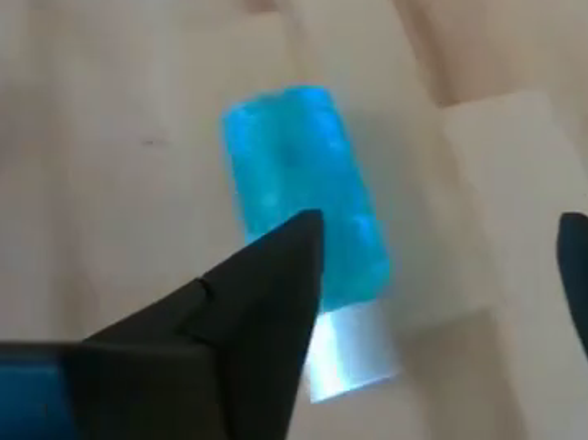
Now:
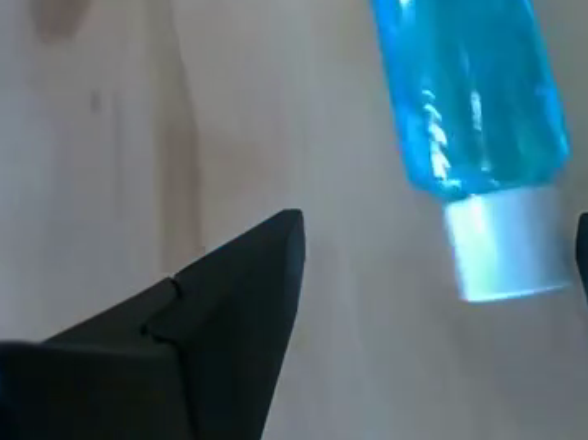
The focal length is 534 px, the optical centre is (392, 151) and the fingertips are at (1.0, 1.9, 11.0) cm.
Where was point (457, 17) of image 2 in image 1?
[298, 176]
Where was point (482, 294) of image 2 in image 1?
[335, 388]
